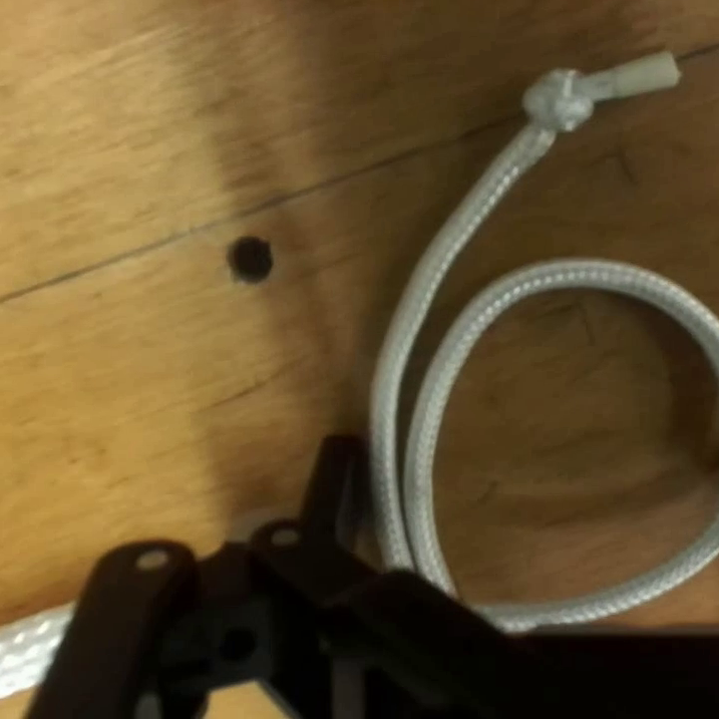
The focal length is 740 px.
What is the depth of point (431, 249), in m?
0.14
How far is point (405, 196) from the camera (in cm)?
14.6
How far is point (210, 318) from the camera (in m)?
0.15
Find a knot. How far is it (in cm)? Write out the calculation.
Pixel: (556, 100)
Edges: (542, 77), (576, 127)
Apparent span = √((576 - 542)² + (127 - 77)²) = 60 px
Real span ≈ 1.1 cm
Depth = focal length × real span / apparent span = 740 × 1.1 / 60 = 13.6 cm
